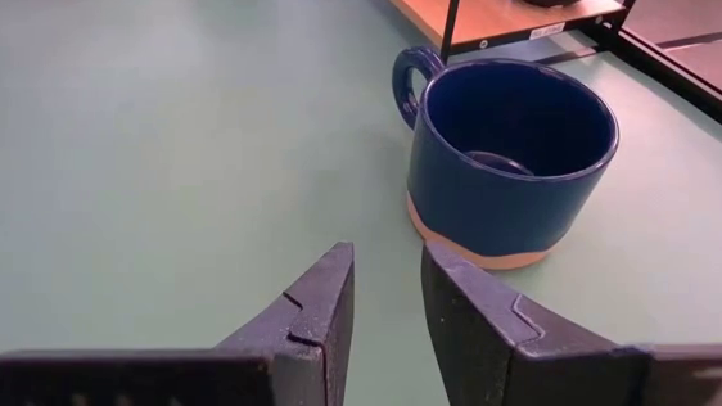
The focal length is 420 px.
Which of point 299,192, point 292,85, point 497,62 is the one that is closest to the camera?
point 497,62

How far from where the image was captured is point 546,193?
202 mm

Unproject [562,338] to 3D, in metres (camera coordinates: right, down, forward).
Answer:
(0.030, 0.020, 0.062)

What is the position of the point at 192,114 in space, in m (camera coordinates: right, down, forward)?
(-0.142, -0.074, 0.347)

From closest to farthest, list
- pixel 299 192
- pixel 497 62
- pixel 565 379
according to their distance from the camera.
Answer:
1. pixel 565 379
2. pixel 497 62
3. pixel 299 192

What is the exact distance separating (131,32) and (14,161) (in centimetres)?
19.7

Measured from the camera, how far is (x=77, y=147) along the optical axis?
1.048 feet

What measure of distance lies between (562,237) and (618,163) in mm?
112

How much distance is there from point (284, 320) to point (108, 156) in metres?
0.311

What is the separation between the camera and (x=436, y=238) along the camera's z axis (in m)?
0.252

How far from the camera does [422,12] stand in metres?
0.381

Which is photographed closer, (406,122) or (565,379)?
(565,379)

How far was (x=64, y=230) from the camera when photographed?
26.9cm

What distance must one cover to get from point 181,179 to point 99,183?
5.8 cm

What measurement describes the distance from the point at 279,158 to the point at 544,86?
18.8cm

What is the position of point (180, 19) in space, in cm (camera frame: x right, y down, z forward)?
(-20.0, -20.3, 45.5)

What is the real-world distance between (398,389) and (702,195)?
26.3 centimetres

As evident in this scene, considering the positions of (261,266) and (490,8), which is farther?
(490,8)

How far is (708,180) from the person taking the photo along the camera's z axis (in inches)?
12.21

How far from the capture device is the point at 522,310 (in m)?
0.070

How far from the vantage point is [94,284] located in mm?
244

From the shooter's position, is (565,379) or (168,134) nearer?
(565,379)

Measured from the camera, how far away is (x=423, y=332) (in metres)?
0.229
